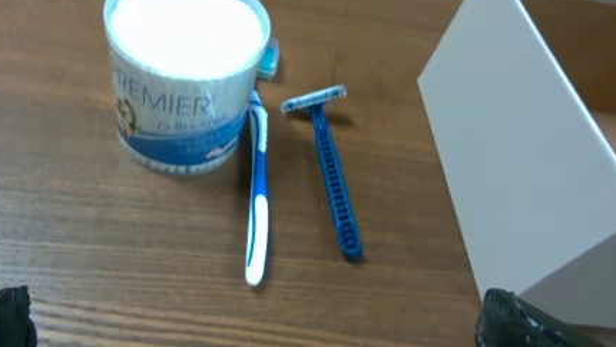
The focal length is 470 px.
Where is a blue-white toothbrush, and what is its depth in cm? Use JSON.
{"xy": [258, 230], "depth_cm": 23.4}
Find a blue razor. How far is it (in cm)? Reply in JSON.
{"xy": [308, 102], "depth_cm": 29.7}
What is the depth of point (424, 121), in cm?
32.9
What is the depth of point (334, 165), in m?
0.273
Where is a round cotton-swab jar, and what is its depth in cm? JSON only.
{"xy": [185, 19], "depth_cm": 22.4}
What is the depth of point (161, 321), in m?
0.208
